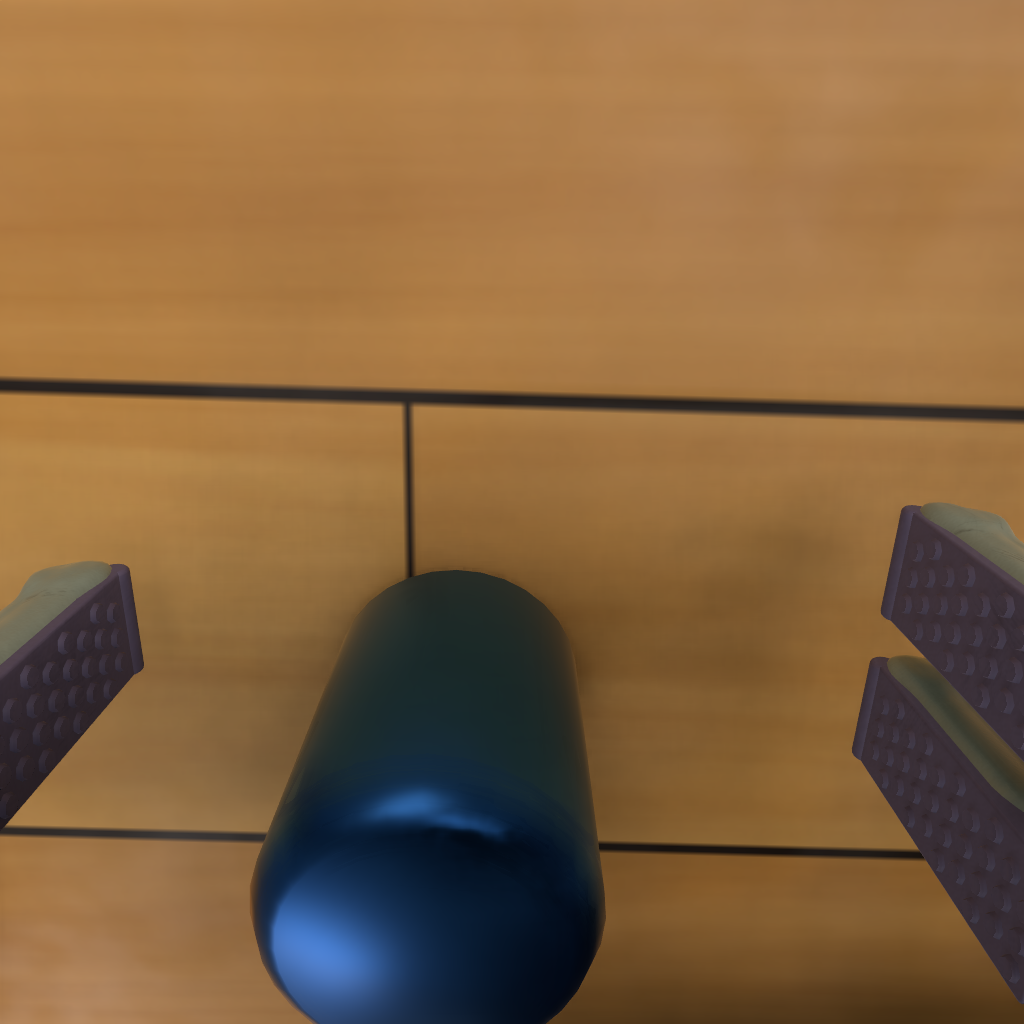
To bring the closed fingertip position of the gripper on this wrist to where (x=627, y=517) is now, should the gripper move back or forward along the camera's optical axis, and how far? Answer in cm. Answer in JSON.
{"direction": "forward", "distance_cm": 2.5}

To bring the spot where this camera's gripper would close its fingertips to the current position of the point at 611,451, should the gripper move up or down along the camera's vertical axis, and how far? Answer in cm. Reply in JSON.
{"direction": "up", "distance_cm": 2.9}

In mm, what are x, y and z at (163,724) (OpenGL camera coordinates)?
(-73, -44, -172)

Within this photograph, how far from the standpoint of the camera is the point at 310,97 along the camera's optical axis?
13.0 cm

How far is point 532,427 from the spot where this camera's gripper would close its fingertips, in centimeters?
3.9

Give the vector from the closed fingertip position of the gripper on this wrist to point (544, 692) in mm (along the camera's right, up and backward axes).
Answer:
(6, -10, -1)

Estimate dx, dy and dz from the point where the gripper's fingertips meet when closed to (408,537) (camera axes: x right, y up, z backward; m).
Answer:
(-0.019, 0.014, -0.027)

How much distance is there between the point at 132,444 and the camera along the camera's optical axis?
15.0 cm

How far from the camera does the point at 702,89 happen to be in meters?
0.13

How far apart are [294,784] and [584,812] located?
0.04 m

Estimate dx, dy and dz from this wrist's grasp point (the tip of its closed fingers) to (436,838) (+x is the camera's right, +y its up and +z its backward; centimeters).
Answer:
(-0.8, -2.1, 3.0)

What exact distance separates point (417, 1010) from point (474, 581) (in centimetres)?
7.0

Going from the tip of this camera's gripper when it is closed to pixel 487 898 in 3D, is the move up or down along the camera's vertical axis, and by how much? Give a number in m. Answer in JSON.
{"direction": "down", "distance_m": 0.029}

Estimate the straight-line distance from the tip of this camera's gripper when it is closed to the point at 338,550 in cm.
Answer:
4.4

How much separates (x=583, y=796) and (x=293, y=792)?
0.132 feet

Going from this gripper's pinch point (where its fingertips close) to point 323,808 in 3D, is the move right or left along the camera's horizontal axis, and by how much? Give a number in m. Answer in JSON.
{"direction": "left", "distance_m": 0.023}

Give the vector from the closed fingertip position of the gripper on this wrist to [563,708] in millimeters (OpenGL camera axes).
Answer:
(9, -13, -3)

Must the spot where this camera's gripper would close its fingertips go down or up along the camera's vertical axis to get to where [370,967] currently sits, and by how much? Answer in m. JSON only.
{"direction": "down", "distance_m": 0.040}

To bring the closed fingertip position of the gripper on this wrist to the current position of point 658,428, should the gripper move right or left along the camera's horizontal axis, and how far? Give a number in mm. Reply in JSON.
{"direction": "right", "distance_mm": 27}

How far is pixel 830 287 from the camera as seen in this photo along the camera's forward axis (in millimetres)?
140
